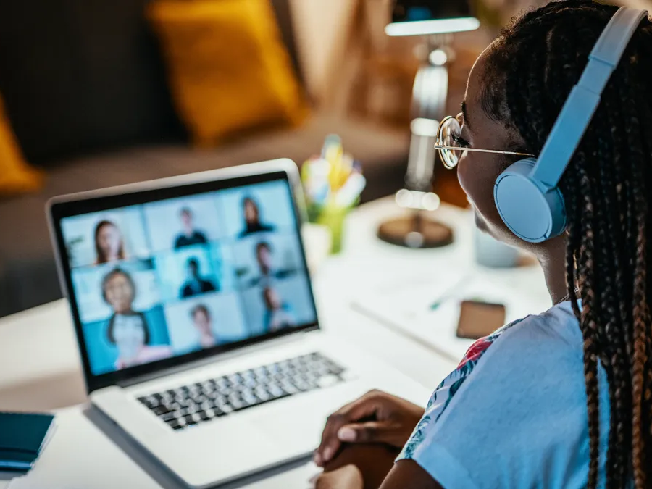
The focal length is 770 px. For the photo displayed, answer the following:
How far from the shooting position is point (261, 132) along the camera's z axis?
108 inches

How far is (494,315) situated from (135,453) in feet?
1.95

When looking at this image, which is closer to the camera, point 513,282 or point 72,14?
point 513,282

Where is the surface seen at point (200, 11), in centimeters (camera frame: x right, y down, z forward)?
(-42, -77, 258)

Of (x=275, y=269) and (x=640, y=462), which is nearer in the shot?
(x=640, y=462)

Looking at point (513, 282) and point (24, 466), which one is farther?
point (513, 282)

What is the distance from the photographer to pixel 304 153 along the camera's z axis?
2.53 m

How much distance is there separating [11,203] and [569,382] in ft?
6.05

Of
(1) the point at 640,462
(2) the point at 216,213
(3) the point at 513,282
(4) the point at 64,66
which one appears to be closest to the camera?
(1) the point at 640,462

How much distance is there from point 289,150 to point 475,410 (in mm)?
2013

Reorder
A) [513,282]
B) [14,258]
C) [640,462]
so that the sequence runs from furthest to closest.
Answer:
1. [14,258]
2. [513,282]
3. [640,462]

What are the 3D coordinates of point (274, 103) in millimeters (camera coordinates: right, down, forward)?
(-181, -492, 2704)

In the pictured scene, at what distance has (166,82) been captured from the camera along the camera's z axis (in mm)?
2621

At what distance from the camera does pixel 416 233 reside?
5.12 feet

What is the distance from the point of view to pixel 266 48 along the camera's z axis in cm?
272

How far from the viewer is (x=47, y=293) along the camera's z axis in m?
1.88

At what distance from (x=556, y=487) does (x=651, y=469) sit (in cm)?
8

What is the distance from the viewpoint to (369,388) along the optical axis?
1.01m

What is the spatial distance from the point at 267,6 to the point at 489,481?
98.5 inches

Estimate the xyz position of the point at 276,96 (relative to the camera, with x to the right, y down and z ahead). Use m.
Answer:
(-0.17, -0.52, 2.71)

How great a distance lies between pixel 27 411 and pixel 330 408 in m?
0.38

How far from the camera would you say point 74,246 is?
1.01 metres

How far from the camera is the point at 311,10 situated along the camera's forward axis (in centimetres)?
329
